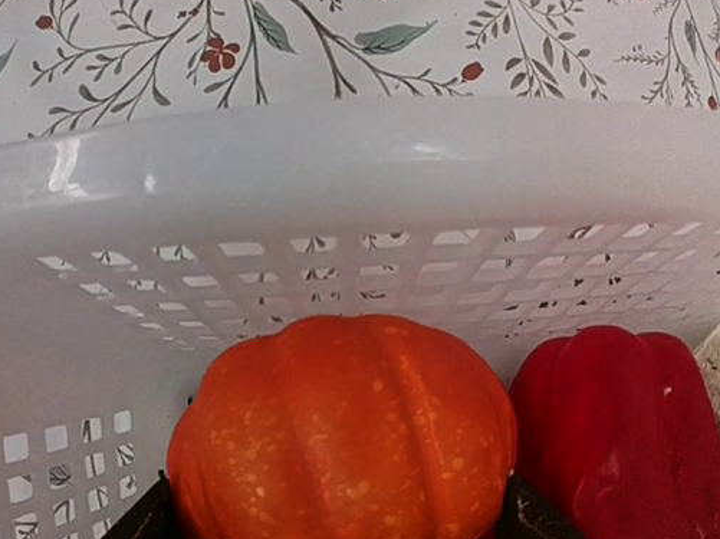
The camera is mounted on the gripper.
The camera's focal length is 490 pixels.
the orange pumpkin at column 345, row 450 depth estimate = 75 millimetres
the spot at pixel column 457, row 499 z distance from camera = 76 millimetres
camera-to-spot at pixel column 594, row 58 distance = 170 millimetres
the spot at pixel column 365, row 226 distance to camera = 62 millimetres
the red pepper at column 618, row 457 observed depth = 90 millimetres
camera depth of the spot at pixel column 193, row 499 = 80 millimetres
